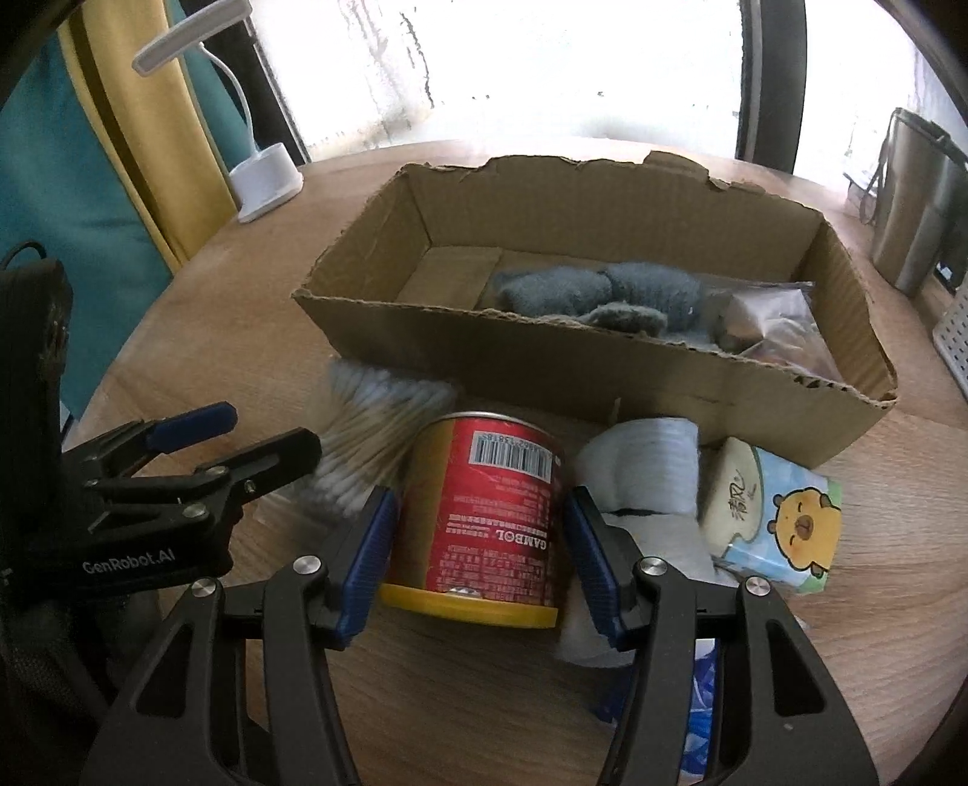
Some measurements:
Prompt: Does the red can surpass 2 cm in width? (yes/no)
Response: yes

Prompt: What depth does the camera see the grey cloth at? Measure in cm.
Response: 15.0

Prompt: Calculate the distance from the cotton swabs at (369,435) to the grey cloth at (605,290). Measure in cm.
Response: 11.8

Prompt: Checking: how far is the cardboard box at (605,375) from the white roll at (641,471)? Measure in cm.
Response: 3.5

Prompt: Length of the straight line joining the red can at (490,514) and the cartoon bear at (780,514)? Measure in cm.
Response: 10.8

